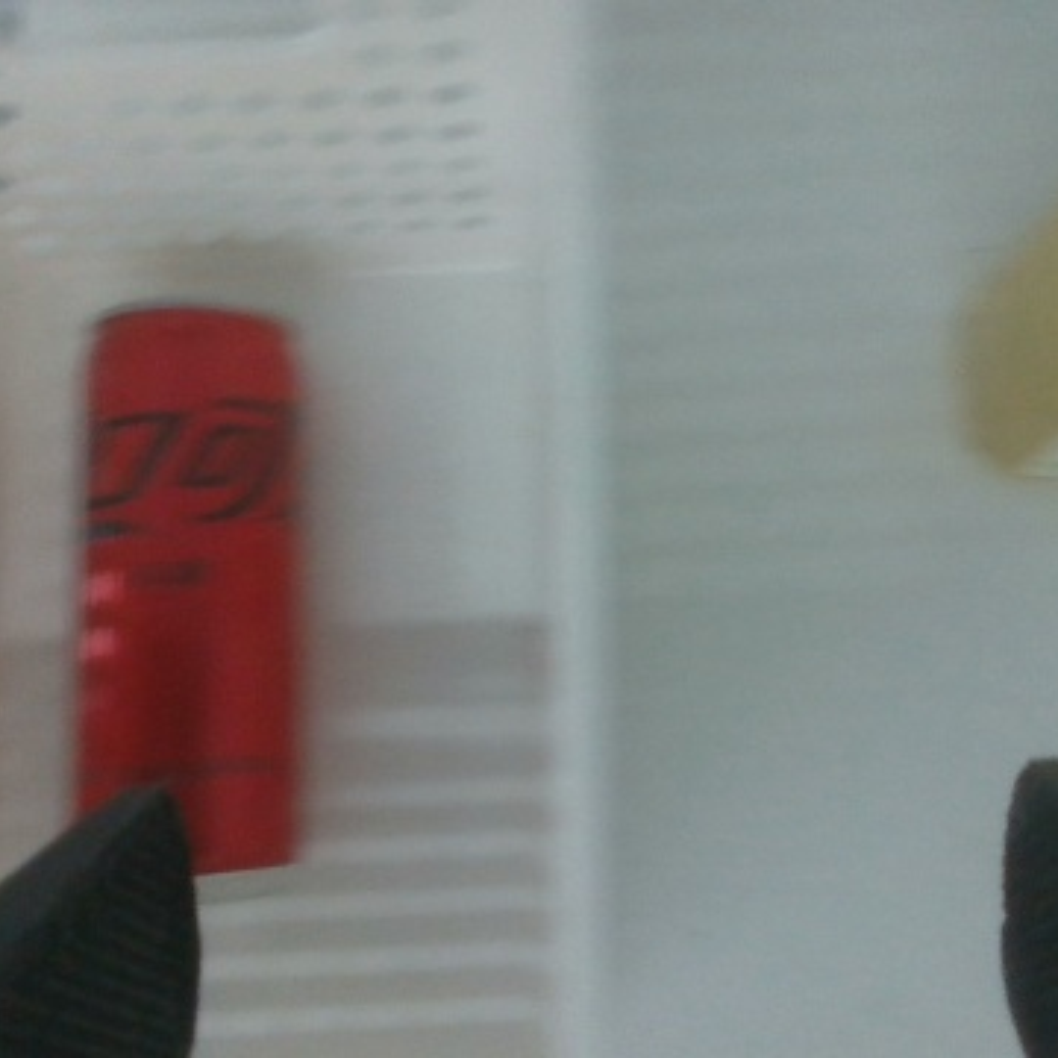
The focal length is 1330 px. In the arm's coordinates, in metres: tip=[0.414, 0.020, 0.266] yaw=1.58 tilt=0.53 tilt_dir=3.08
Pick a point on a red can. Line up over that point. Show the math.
Red can: at (189, 574)
Going straight down, the gripper lands at: (554, 792)
Gap right in the image ~ -0.082 m
Gap up in the image ~ 0.053 m
Image right, in the arm's axes = (cos(yaw), sin(yaw)) = (cos(1.58), sin(1.58)) = (-0.009, 1.000)
Image up, in the arm's axes = (-sin(yaw), cos(yaw)) = (-1.000, -0.009)
Move = gap right * image right + gap up * image up = -0.082 * (-0.009, 1.000) + 0.053 * (-1.000, -0.009) = (-0.052, -0.082) m
Goal = tip + move = (0.414, 0.020) + (-0.052, -0.082) = (0.362, -0.062) m
Distance to move = sqrt((-0.052)**2 + (-0.082)**2) = 0.097 m
Lined up before moving (within 0.02 m)? 0.097 >= 0.02, so no
